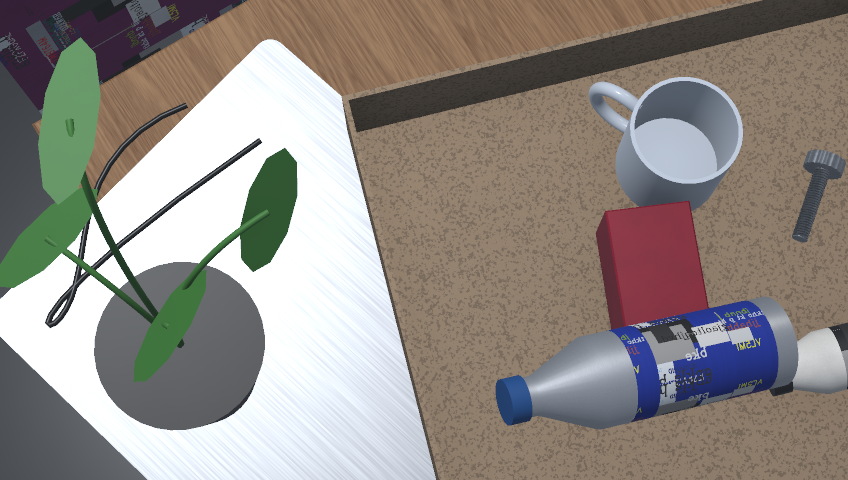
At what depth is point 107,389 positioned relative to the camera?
36.78 inches

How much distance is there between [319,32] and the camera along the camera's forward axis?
1107 mm

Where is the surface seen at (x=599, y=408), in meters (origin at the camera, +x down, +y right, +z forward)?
(0.106, 0.111, 0.906)

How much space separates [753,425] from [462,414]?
0.681 ft

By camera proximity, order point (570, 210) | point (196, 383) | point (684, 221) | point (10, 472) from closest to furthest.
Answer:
point (196, 383) → point (684, 221) → point (570, 210) → point (10, 472)

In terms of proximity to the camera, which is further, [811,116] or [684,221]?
[811,116]

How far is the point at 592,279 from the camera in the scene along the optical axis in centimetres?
105.2

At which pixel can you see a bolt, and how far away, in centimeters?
(820,173), 105.2 centimeters

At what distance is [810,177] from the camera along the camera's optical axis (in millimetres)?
1071

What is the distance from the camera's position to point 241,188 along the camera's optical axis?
1.07 metres

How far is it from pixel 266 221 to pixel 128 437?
0.29m

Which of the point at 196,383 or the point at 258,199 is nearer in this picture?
the point at 258,199

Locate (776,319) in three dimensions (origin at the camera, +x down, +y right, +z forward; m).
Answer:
(0.052, 0.231, 0.942)

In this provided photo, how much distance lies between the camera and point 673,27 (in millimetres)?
1037

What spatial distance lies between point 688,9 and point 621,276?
0.25 metres

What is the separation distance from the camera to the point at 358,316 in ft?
3.44

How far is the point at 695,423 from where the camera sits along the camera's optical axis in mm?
1025

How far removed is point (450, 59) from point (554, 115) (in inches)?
3.60
